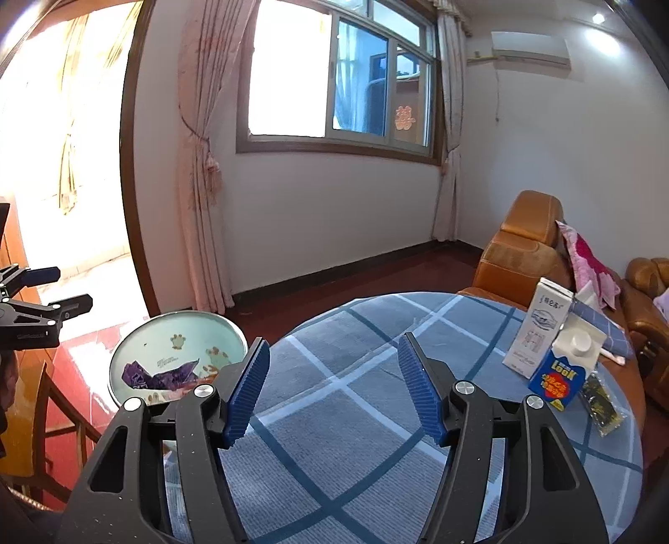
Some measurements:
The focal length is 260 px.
Where along the depth axis is point <519, 152>, counting from the camera? Reply in plain English.
The image puts point <519, 152> at a depth of 1.70 metres.

Where along the depth axis is point <271, 283>, counting from the camera? Reply in plain English.
The image puts point <271, 283> at a depth of 1.50 metres.

Where along the depth axis is point <380, 80>, counting from the camera? Reply in plain English.
The image puts point <380, 80> at a depth of 1.48 metres.

Where along the depth axis is point <302, 495>, counting from the camera? Reply in plain English.
The image puts point <302, 495> at a depth of 0.15 metres.

